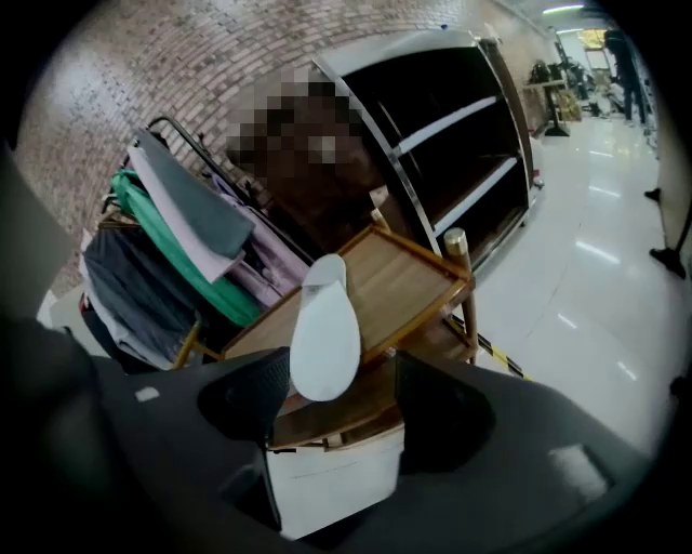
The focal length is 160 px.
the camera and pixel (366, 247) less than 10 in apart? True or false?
False.
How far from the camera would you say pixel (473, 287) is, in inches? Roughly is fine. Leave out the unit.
6
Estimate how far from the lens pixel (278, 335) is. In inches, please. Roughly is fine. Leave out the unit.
14
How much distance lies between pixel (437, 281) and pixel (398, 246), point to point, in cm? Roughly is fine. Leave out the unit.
12
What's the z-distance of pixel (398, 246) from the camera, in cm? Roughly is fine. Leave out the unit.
29
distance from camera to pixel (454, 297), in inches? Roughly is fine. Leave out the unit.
6
